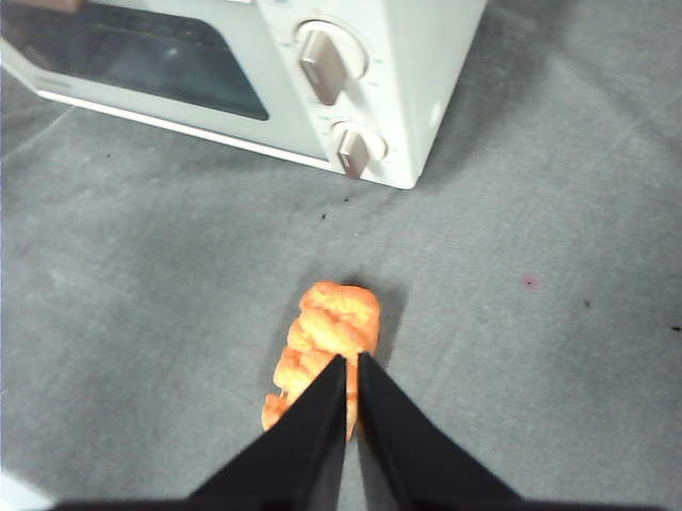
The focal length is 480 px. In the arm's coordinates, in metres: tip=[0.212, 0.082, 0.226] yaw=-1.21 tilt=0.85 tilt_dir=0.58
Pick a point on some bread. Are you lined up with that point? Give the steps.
Bread: pixel (325, 335)
Spot straight below the gripper: (425, 439)
Gap right in the image: about -0.054 m
Gap up in the image: about 0.058 m
Image right, in the arm's axes = (cos(yaw), sin(yaw)) = (cos(-1.21), sin(-1.21)) = (0.353, -0.936)
Image up, in the arm's axes = (-sin(yaw), cos(yaw)) = (0.936, 0.353)
Move = gap right * image right + gap up * image up = -0.054 * (0.353, -0.936) + 0.058 * (0.936, 0.353) = (0.035, 0.071) m
Target = tip + move = (0.212, 0.082) + (0.035, 0.071) = (0.247, 0.153) m
Distance to move = sqrt(0.035^2 + 0.071^2) = 0.079 m
Lined up (within 0.02 m)? 0.079 >= 0.02, so no
